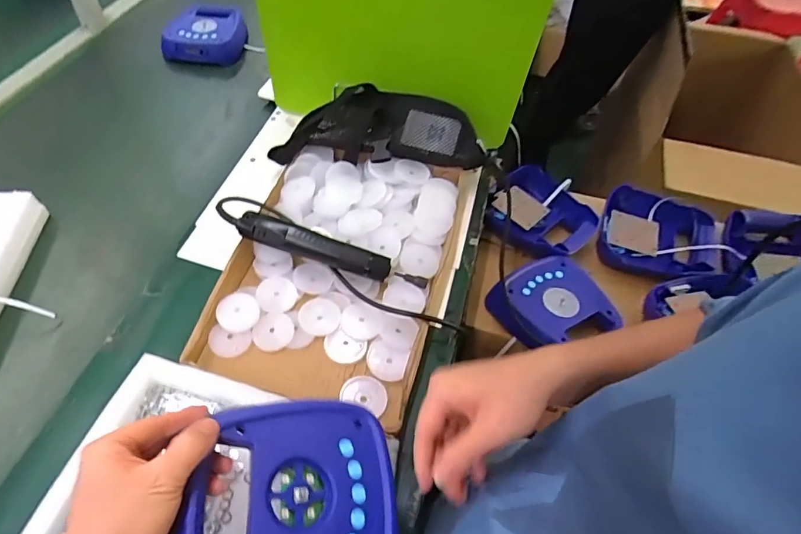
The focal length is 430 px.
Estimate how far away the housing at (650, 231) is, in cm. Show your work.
Endpoints: (596, 244), (720, 244)
True span ≈ 21.3 cm
Span in the image = 720 − 596 = 124 px
Depth = focal length × true span / span in the image = 430 × 21.3 / 124 = 73.9 cm
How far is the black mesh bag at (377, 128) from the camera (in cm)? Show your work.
Endpoints: (268, 152), (488, 157)
True span ≈ 32.8 cm
Span in the image = √((488 − 268)² + (157 − 152)²) = 220 px
Depth = focal length × true span / span in the image = 430 × 32.8 / 220 = 64.1 cm
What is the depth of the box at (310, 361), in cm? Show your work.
Endpoints: (475, 176), (388, 433)
True span ≈ 35.7 cm
Span in the image = √((475 − 388)² + (433 − 176)²) = 271 px
Depth = focal length × true span / span in the image = 430 × 35.7 / 271 = 56.6 cm
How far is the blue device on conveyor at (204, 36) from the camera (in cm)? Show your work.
Endpoints: (161, 36), (248, 36)
True span ≈ 18.5 cm
Span in the image = 248 − 161 = 87 px
Depth = focal length × true span / span in the image = 430 × 18.5 / 87 = 91.4 cm
